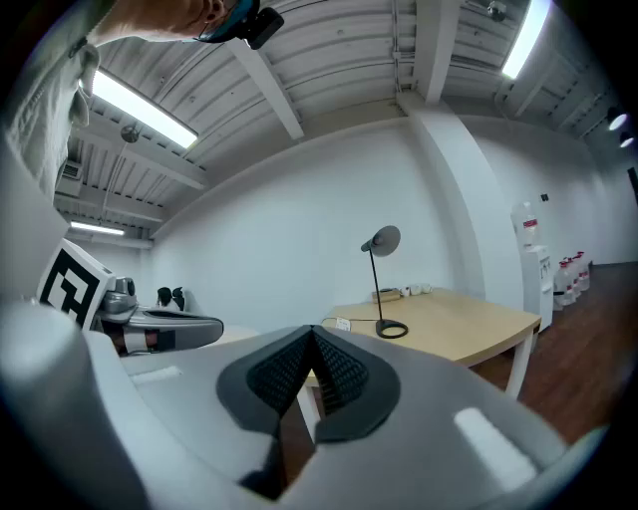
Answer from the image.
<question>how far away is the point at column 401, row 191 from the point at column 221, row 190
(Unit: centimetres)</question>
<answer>approximately 235 centimetres</answer>
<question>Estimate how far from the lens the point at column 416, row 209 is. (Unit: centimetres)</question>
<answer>approximately 122 centimetres</answer>
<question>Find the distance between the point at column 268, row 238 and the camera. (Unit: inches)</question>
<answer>approximately 64 inches</answer>
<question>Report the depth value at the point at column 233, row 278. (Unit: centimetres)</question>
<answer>approximately 174 centimetres</answer>
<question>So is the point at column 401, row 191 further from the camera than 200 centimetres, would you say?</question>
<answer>no</answer>
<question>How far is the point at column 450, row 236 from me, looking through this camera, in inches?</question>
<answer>approximately 44 inches</answer>
